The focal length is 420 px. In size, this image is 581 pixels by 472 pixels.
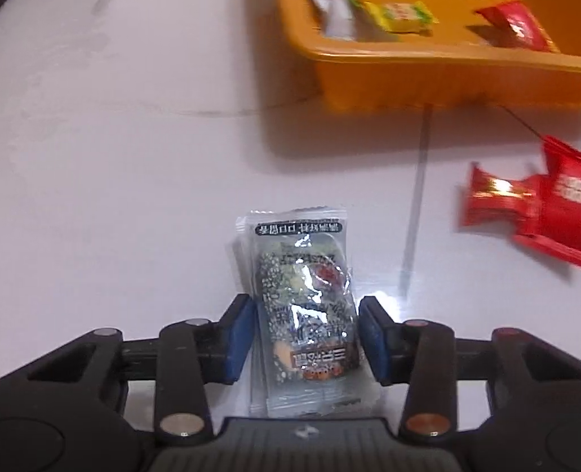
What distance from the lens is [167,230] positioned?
0.646 feet

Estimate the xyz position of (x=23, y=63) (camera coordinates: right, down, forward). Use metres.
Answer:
(-0.198, -0.121, 0.243)

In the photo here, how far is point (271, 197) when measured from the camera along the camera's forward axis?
0.681 ft

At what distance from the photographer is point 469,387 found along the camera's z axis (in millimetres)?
171

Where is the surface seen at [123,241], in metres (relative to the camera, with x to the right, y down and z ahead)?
(-0.081, 0.004, 0.193)

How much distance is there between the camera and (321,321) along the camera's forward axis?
0.150 meters

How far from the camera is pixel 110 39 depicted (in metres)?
0.255

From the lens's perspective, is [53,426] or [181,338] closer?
[53,426]

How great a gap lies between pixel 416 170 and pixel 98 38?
23.5 cm

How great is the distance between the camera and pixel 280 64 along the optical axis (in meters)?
0.248

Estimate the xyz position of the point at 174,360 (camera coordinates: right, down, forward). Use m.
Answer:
(-0.025, 0.027, 0.086)

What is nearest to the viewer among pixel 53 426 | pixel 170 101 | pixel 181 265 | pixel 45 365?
pixel 53 426

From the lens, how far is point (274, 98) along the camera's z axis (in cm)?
23.5

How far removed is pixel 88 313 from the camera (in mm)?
177

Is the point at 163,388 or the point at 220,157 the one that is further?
the point at 220,157

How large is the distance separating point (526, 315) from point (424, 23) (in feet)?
0.675

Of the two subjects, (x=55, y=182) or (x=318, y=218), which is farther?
(x=55, y=182)

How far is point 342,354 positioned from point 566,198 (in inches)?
5.66

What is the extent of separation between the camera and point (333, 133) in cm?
22.7

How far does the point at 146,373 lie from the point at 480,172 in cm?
18.1

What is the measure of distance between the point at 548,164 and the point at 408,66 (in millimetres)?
104

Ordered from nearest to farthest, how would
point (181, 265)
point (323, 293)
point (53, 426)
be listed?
1. point (53, 426)
2. point (323, 293)
3. point (181, 265)

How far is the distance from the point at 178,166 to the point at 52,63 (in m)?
0.141
